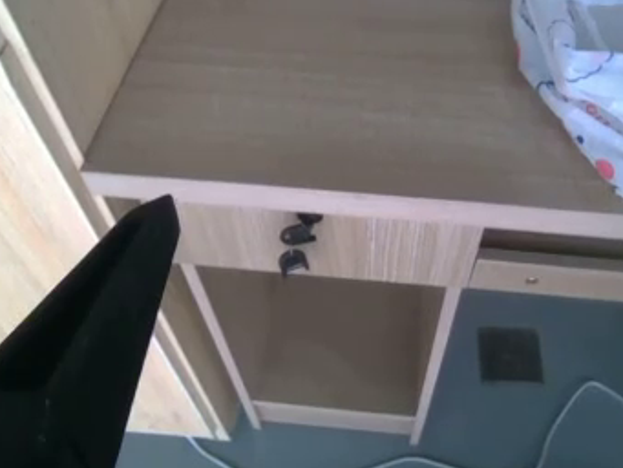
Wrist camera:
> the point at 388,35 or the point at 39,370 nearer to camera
The point at 39,370, it seems.
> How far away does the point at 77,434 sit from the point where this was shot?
It's about 9.0 centimeters away.
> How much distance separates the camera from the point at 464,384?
109.6 centimeters, roughly.
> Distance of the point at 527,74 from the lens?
Looks like 51.3 centimeters.
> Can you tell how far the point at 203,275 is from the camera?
Looks like 67.4 centimeters.
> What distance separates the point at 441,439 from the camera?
Estimated at 104.3 centimeters.
